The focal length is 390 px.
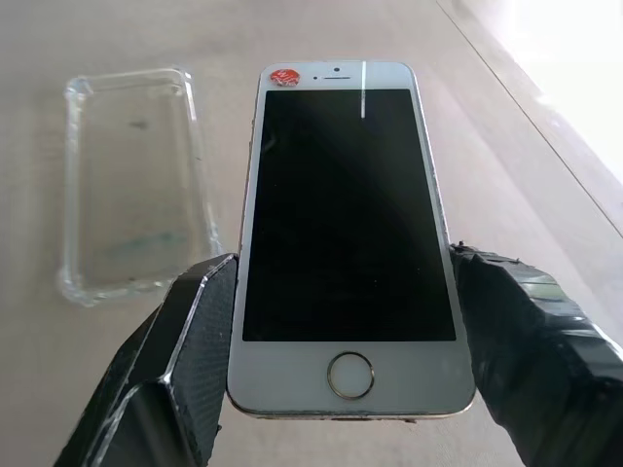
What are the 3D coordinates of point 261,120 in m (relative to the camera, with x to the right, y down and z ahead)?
(-0.014, -0.036, 0.122)

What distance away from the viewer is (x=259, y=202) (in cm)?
10.7

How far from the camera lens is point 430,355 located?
0.279ft

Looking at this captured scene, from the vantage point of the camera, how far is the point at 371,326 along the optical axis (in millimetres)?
89

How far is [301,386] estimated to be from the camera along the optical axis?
0.271 ft

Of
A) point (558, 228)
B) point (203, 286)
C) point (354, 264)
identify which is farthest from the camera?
point (558, 228)

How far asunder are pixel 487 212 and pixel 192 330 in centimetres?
15.4

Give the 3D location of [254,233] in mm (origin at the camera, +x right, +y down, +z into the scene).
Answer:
(-14, 0, 103)

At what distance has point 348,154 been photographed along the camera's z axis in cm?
11.5

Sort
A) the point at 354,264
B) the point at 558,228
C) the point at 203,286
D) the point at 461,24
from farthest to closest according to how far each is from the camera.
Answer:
the point at 461,24 → the point at 558,228 → the point at 354,264 → the point at 203,286

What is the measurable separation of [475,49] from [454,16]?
1.40 inches

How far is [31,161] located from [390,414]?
18.8 centimetres

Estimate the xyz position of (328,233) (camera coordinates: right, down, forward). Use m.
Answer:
(0.006, 0.000, 0.102)

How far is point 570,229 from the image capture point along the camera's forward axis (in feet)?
0.568

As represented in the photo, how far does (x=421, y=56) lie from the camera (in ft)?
0.769

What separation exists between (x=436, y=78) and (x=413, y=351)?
19.0 centimetres

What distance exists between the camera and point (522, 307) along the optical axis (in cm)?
6.9

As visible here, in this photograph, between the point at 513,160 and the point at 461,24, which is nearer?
the point at 513,160

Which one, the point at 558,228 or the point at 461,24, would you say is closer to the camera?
the point at 558,228

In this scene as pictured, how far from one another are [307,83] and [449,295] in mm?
84

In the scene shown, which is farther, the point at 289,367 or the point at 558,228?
the point at 558,228

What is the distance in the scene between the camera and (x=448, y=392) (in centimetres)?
8.1
